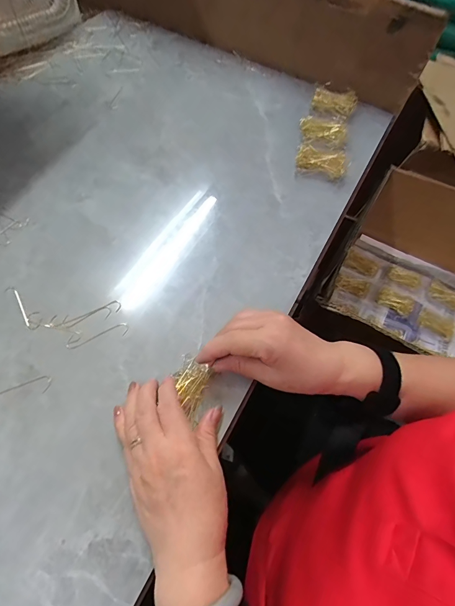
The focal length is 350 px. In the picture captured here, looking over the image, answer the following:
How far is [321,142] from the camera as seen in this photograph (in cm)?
51.8

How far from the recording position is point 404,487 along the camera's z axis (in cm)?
23.6

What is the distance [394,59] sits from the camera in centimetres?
51.9

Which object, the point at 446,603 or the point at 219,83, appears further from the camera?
the point at 219,83

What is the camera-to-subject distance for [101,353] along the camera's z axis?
1.190 feet

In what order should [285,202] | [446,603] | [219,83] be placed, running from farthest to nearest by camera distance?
[219,83] > [285,202] > [446,603]

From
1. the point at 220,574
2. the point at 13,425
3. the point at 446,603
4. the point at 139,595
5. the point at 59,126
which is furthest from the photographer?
the point at 59,126

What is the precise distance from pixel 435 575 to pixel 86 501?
10.23 inches

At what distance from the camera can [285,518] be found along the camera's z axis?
0.39 m

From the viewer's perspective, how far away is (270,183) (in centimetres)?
48.9

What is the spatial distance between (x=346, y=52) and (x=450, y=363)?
0.51 metres

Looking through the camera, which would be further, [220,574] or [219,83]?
[219,83]

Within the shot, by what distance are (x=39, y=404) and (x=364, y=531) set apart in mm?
294

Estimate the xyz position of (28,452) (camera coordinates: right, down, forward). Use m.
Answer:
(-0.178, 0.134, 0.316)

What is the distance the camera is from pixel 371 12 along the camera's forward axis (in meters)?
0.47

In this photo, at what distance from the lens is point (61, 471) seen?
0.31 metres

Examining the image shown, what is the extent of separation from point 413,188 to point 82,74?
61.3cm

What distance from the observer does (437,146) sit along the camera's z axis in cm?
62.7

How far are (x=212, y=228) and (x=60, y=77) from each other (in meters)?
0.41

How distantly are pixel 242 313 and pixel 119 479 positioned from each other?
0.18 m

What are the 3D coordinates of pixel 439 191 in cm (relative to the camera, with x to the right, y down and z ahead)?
(37.1, -19.6, 60.4)

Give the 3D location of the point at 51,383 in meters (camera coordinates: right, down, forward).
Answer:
(-0.173, 0.079, 0.345)

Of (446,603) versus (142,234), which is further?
(142,234)
